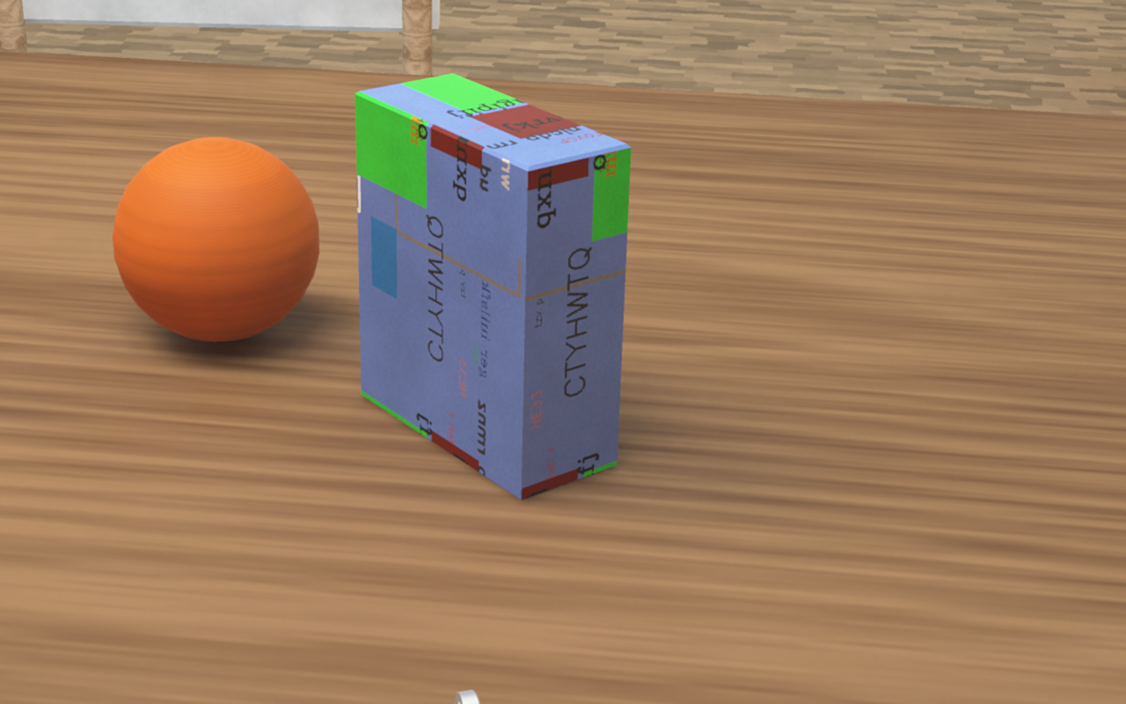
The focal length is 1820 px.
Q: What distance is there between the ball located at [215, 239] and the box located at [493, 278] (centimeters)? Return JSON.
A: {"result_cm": 9.6}
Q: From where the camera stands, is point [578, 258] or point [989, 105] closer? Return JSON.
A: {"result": "point [578, 258]"}
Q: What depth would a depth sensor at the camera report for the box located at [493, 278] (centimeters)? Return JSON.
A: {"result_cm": 42.2}
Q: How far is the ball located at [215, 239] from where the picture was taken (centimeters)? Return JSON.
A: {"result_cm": 48.0}
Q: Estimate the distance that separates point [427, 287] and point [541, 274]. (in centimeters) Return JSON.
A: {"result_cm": 4.2}
